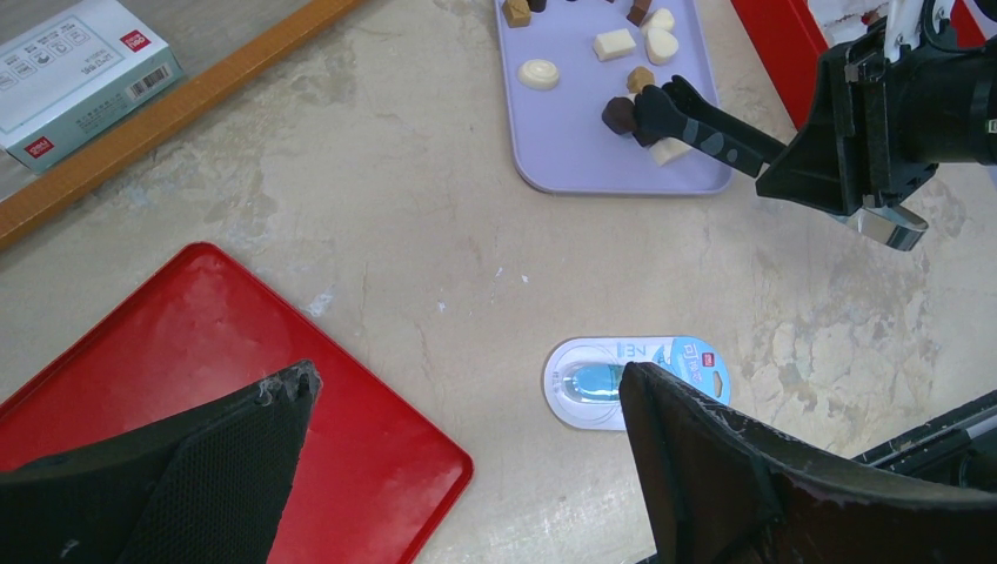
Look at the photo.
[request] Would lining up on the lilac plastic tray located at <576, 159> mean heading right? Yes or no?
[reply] Yes
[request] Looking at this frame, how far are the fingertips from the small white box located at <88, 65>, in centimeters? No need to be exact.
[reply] 34
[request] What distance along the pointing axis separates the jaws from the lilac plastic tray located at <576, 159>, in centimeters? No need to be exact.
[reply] 30
